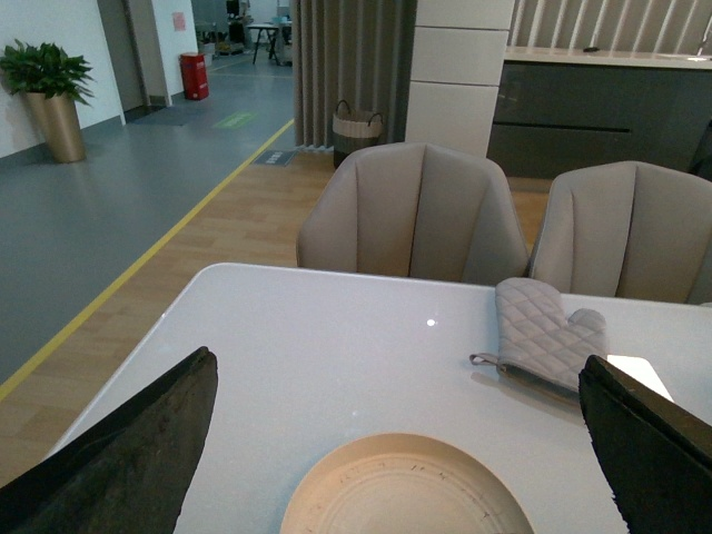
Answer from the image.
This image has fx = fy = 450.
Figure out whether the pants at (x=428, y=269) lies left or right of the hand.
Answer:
pants not visible
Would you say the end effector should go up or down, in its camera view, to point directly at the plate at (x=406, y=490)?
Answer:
down
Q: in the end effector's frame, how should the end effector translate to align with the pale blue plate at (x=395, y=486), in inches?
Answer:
not in view
